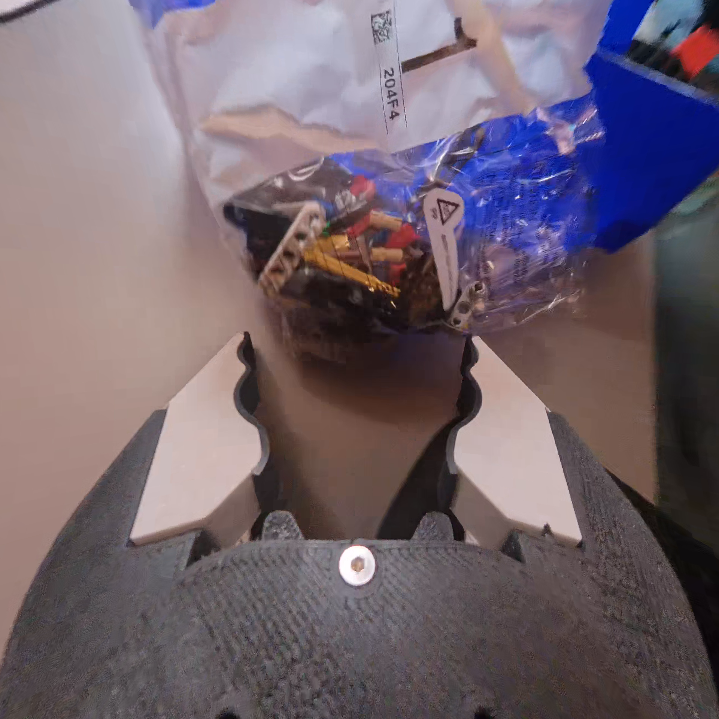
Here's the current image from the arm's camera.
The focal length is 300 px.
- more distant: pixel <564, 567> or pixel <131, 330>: pixel <131, 330>
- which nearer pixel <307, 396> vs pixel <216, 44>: pixel <216, 44>
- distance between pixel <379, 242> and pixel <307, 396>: 86 millimeters
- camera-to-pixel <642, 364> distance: 201 millimeters
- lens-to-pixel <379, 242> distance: 96 millimeters
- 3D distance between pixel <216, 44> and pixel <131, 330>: 119 millimeters
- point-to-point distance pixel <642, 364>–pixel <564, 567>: 215 millimeters
